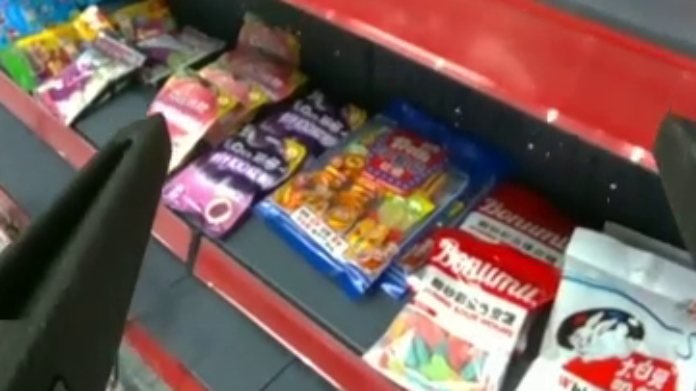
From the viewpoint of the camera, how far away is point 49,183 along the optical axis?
1267 mm

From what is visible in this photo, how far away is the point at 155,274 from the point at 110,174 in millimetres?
1110

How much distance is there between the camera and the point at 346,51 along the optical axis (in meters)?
0.818

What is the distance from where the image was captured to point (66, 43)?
0.951 m

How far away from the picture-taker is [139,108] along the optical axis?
870 millimetres

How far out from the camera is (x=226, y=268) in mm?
695

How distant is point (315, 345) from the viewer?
0.635m

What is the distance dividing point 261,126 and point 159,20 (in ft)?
1.098

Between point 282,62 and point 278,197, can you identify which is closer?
point 278,197

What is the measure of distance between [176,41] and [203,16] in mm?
69

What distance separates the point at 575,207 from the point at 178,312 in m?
0.709

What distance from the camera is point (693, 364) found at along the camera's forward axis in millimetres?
541

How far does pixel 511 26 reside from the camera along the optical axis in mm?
248

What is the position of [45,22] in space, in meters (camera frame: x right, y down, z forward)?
(-0.469, -0.270, 0.987)

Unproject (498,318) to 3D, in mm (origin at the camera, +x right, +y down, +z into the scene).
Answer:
(138, 112, 581)

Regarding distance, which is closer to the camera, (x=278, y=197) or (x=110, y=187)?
(x=110, y=187)

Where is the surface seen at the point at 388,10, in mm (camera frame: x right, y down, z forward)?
(19, -83, 282)

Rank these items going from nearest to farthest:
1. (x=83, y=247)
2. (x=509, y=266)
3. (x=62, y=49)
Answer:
(x=83, y=247) → (x=509, y=266) → (x=62, y=49)

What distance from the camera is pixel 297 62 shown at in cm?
89.6

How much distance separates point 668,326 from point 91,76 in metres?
0.763

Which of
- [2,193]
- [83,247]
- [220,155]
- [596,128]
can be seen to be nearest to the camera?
[83,247]

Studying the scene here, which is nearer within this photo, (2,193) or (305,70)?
(305,70)
